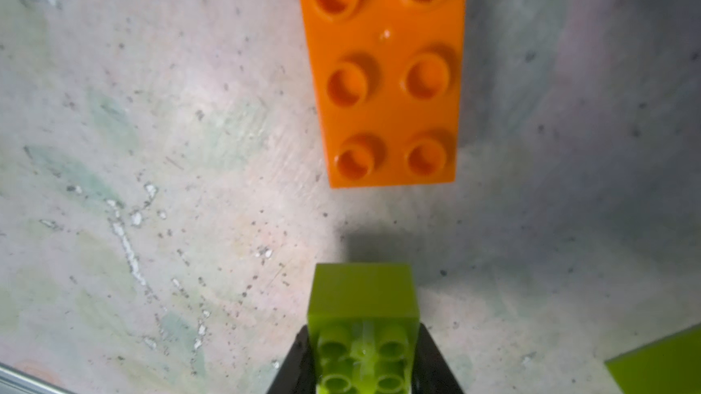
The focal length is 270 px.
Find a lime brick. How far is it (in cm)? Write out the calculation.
Location: (363, 298)
Edges: (310, 338), (416, 338)
Size in pixels = 416 - 310 = 106 px
Physical size ≈ 3.1 cm
Distance = focal length × physical size / size in pixels = 270 × 3.1 / 106 = 7.9 cm
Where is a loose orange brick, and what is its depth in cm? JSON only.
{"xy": [385, 55], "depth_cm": 5.4}
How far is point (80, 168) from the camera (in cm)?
10.0
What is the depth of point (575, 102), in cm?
7.5
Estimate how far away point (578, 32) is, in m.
0.07
